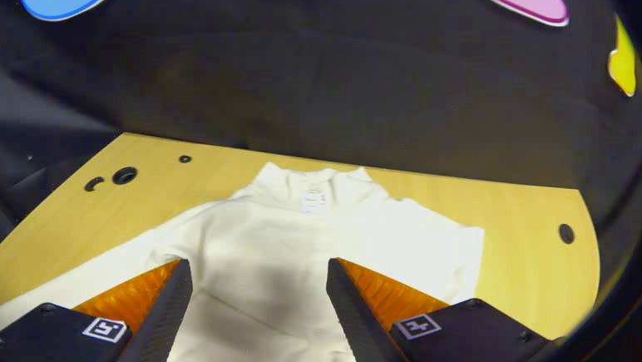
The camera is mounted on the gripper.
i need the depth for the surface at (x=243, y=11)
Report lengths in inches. 8.9 inches
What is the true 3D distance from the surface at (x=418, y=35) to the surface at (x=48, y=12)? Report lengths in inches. 20.2 inches
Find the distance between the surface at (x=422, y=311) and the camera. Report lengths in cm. 9.7 centimeters
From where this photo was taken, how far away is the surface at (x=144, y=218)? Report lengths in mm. 348 millimeters
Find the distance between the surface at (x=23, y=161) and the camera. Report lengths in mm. 374 millimeters
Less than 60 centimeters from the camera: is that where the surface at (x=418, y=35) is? yes
